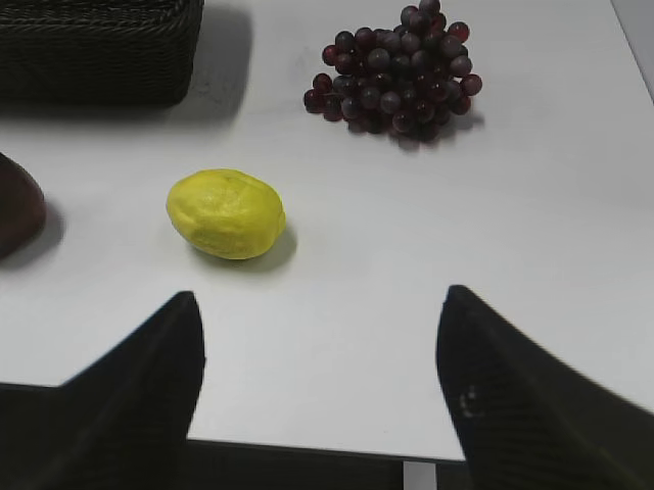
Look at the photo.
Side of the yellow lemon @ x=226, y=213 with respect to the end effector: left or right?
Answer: That's left.
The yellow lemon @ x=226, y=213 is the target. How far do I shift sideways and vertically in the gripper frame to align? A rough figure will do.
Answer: It's 3in left and 3in down.
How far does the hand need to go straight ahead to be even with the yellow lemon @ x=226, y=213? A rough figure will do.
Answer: Approx. 9in.
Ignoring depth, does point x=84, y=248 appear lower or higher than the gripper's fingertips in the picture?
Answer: In the picture, point x=84, y=248 appears higher than the gripper's fingertips.
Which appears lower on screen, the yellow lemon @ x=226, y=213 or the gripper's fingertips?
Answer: The gripper's fingertips are lower in the photo.
